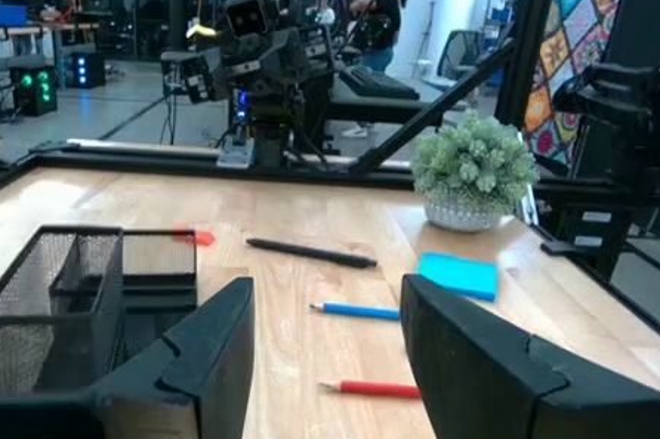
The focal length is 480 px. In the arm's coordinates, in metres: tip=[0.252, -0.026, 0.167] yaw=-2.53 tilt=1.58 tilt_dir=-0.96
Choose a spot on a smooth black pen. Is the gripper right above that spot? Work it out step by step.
Smooth black pen: pixel (333, 256)
Where the gripper would land: below the picture
Offset right in the picture ~ 0.055 m
Offset up in the picture ~ 0.371 m
Picture right, in the arm's axes = (cos(yaw), sin(yaw)) = (cos(-2.53), sin(-2.53)) = (-0.819, -0.574)
Picture up, in the arm's axes = (-sin(yaw), cos(yaw)) = (0.574, -0.819)
Move = offset right * picture right + offset up * picture up = 0.055 * (-0.819, -0.574) + 0.371 * (0.574, -0.819) = (0.168, -0.335) m
Target = tip + move = (0.252, -0.026) + (0.168, -0.335) = (0.420, -0.361) m
Length of the move = sqrt(0.168**2 + (-0.335)**2) = 0.375 m
Lined up (within 0.02 m)? 0.375 >= 0.02, so no
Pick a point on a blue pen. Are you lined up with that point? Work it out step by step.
Blue pen: pixel (333, 308)
Where the gripper would land: below the picture
Offset right in the picture ~ 0.047 m
Offset up in the picture ~ 0.274 m
Picture right, in the arm's axes = (cos(yaw), sin(yaw)) = (cos(-2.53), sin(-2.53)) = (-0.819, -0.574)
Picture up, in the arm's axes = (-sin(yaw), cos(yaw)) = (0.574, -0.819)
Move = offset right * picture right + offset up * picture up = 0.047 * (-0.819, -0.574) + 0.274 * (0.574, -0.819) = (0.119, -0.251) m
Target = tip + move = (0.252, -0.026) + (0.119, -0.251) = (0.371, -0.277) m
Length of the move = sqrt(0.119**2 + (-0.251)**2) = 0.278 m
Lined up (within 0.02 m)? 0.278 >= 0.02, so no
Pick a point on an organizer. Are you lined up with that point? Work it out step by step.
Organizer: pixel (48, 318)
Where the gripper would land: below the picture
Offset right in the picture ~ -0.117 m
Offset up in the picture ~ 0.101 m
Picture right, in the arm's axes = (cos(yaw), sin(yaw)) = (cos(-2.53), sin(-2.53)) = (-0.819, -0.574)
Picture up, in the arm's axes = (-sin(yaw), cos(yaw)) = (0.574, -0.819)
Move = offset right * picture right + offset up * picture up = -0.117 * (-0.819, -0.574) + 0.101 * (0.574, -0.819) = (0.154, -0.016) m
Target = tip + move = (0.252, -0.026) + (0.154, -0.016) = (0.406, -0.042) m
Length of the move = sqrt(0.154**2 + (-0.016)**2) = 0.155 m
Lined up (within 0.02 m)? 0.155 >= 0.02, so no
